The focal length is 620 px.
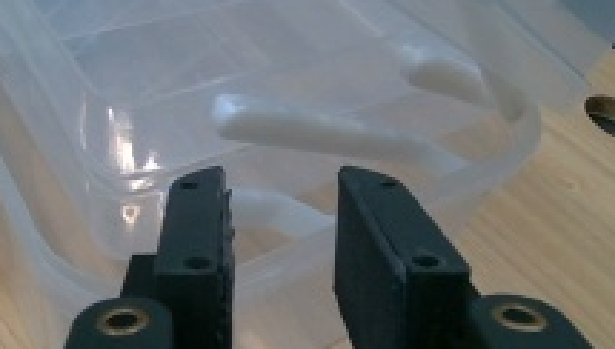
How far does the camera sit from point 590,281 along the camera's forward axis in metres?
0.330

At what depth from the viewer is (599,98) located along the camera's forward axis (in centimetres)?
45.3

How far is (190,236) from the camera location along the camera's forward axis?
0.273 ft

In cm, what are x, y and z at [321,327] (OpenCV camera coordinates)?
(0.5, 6.1, 25.0)

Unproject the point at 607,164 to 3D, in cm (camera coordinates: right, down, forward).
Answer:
(18.1, -0.6, 40.2)

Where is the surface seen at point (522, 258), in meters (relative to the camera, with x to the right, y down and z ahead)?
(0.106, 0.042, 0.328)

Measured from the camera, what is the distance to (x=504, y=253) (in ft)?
1.077

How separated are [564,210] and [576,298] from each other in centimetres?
6.1

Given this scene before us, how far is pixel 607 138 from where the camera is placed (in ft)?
1.385

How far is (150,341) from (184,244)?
1.8cm

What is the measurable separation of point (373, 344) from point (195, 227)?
0.096 ft

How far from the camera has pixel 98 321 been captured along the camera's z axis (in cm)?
6.7

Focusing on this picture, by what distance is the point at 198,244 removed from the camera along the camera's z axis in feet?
0.266

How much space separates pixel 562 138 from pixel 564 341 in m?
0.365

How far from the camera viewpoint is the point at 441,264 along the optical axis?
3.09 inches

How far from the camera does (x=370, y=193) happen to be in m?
0.098

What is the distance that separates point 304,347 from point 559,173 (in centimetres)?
21.1

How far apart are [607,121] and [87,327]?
0.435 m
